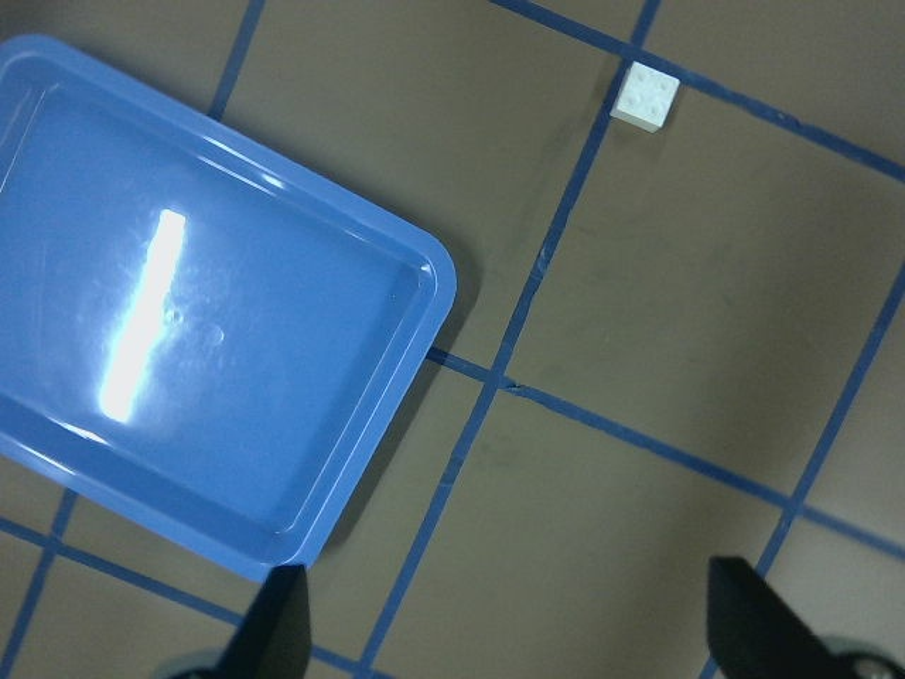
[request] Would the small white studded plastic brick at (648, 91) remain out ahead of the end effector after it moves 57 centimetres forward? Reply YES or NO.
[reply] NO
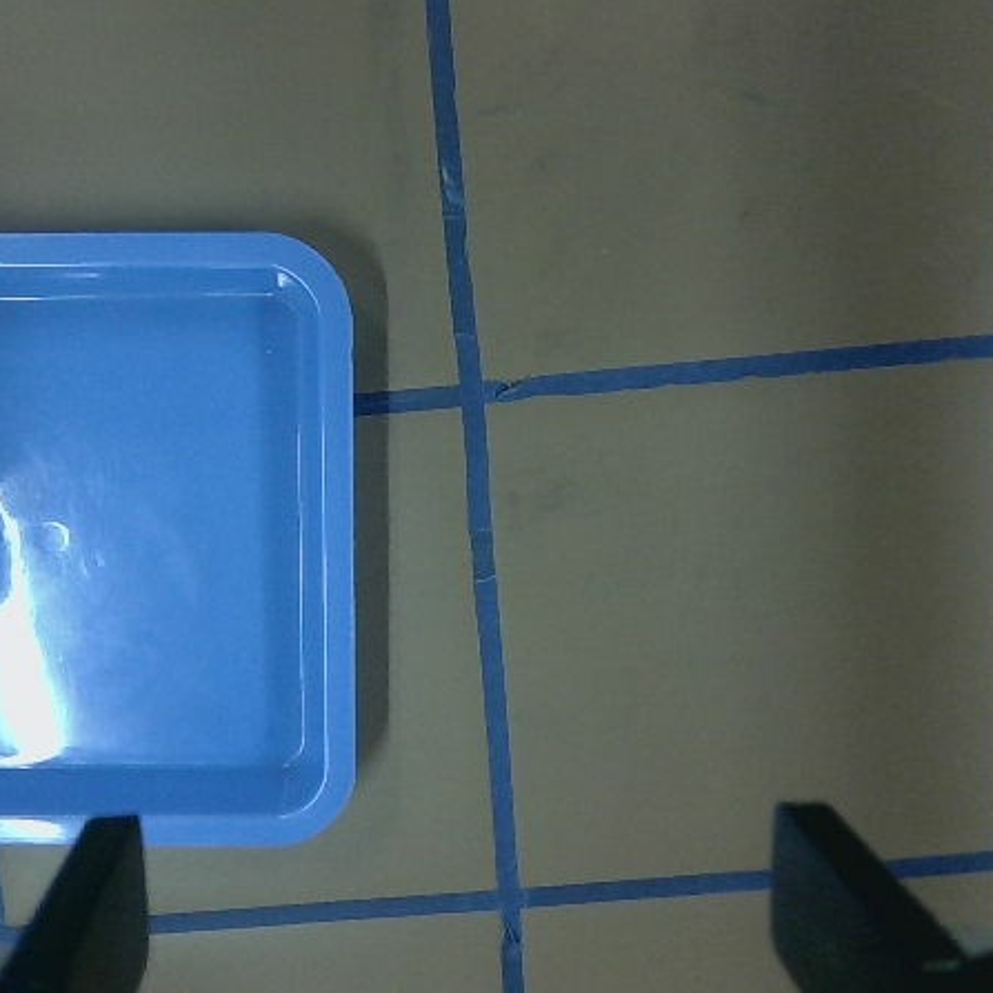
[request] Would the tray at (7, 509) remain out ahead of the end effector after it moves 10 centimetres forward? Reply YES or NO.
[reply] YES
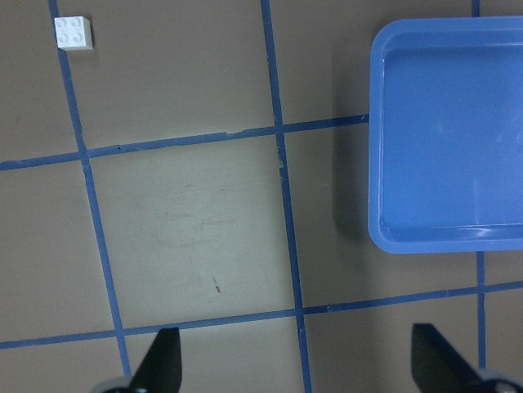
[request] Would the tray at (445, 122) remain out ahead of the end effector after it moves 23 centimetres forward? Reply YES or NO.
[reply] YES
